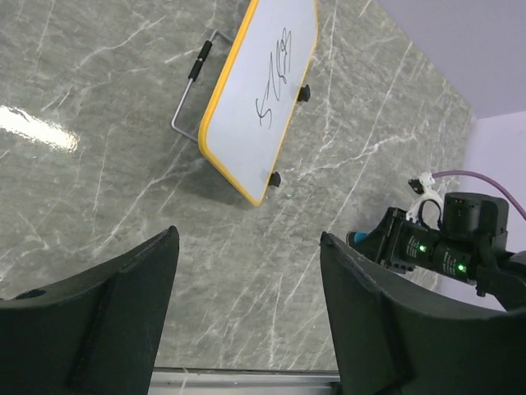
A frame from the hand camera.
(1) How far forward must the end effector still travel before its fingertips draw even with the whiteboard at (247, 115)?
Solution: Still 20.0 centimetres.
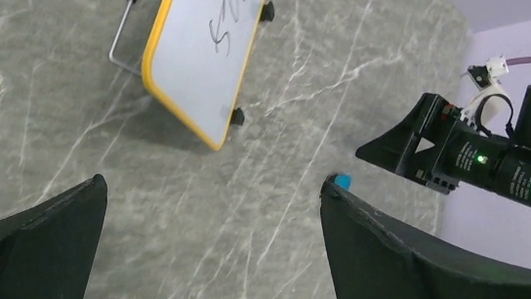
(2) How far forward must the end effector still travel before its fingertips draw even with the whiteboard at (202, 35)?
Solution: Still 20.0 centimetres.
